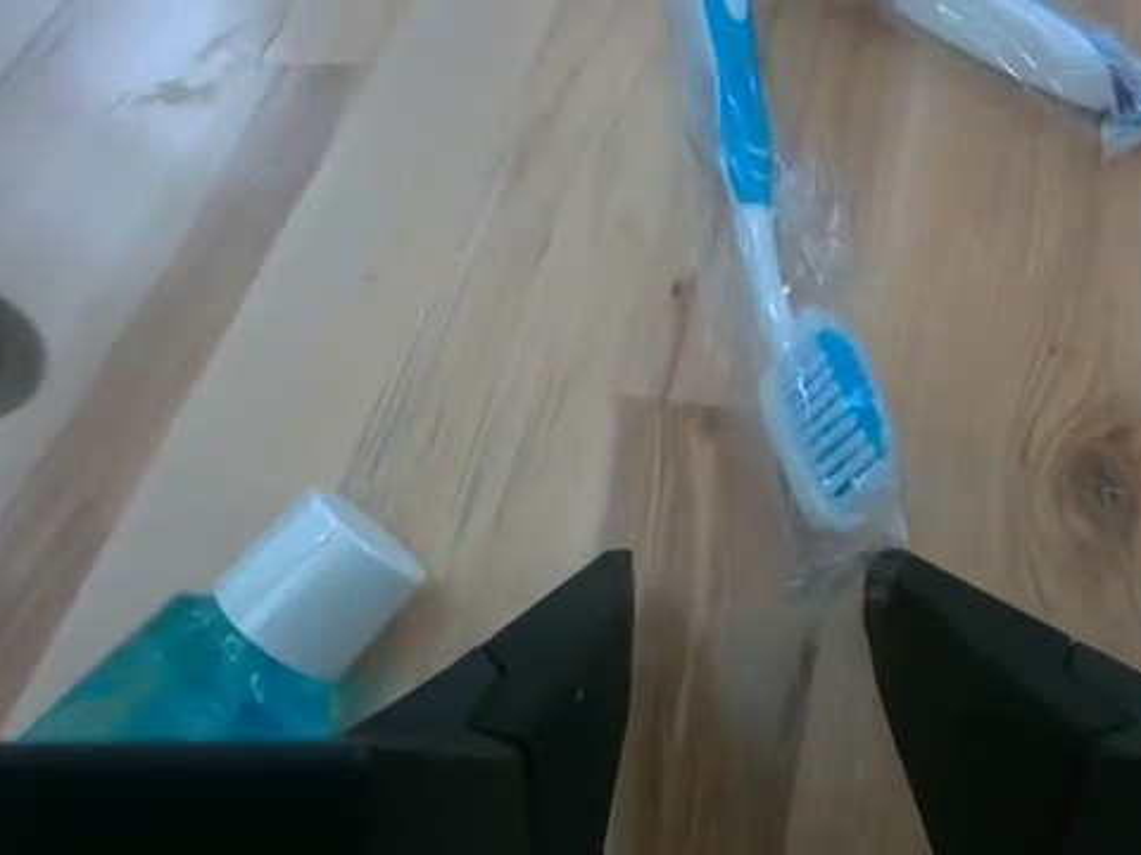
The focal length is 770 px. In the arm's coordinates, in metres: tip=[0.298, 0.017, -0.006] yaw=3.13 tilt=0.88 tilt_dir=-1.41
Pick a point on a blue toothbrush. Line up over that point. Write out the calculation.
Blue toothbrush: pixel (833, 428)
Going straight down, the gripper lands at: (764, 585)
Offset right in the image ~ 0.012 m
Offset up in the image ~ 0.017 m
Image right, in the arm's axes = (cos(yaw), sin(yaw)) = (cos(3.13), sin(3.13)) = (-1.000, 0.012)
Image up, in the arm's axes = (-sin(yaw), cos(yaw)) = (-0.012, -1.000)
Move = offset right * image right + offset up * image up = 0.012 * (-1.000, 0.012) + 0.017 * (-0.012, -1.000) = (-0.012, -0.017) m
Goal = tip + move = (0.298, 0.017) + (-0.012, -0.017) = (0.286, 0.000) m
Length of the move = sqrt((-0.012)**2 + (-0.017)**2) = 0.021 m
Already lined up (within 0.02 m)? 0.021 >= 0.02, so no
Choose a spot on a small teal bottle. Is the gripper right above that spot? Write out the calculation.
Small teal bottle: pixel (205, 654)
Going straight down, the gripper lands at: (764, 585)
Offset right in the image ~ -0.076 m
Offset up in the image ~ -0.012 m
Image right, in the arm's axes = (cos(yaw), sin(yaw)) = (cos(3.13), sin(3.13)) = (-1.000, 0.012)
Image up, in the arm's axes = (-sin(yaw), cos(yaw)) = (-0.012, -1.000)
Move = offset right * image right + offset up * image up = -0.076 * (-1.000, 0.012) + (-0.012) * (-0.012, -1.000) = (0.076, 0.011) m
Goal = tip + move = (0.298, 0.017) + (0.076, 0.011) = (0.374, 0.028) m
Length of the move = sqrt(0.076**2 + 0.011**2) = 0.077 m
Lined up (within 0.02 m)? 0.077 >= 0.02, so no
